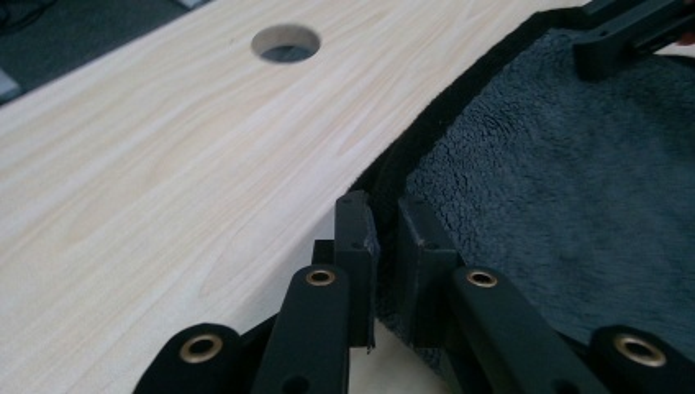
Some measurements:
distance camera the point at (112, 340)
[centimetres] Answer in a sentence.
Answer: From where the picture was taken, the point at (112, 340) is about 14.5 cm away.
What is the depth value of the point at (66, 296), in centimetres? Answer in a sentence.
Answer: The point at (66, 296) is at a depth of 15.4 cm.
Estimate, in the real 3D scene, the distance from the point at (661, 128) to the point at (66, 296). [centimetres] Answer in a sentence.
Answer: The 3D distance between the point at (661, 128) and the point at (66, 296) comes to 28.6 cm.
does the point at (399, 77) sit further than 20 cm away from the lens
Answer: yes
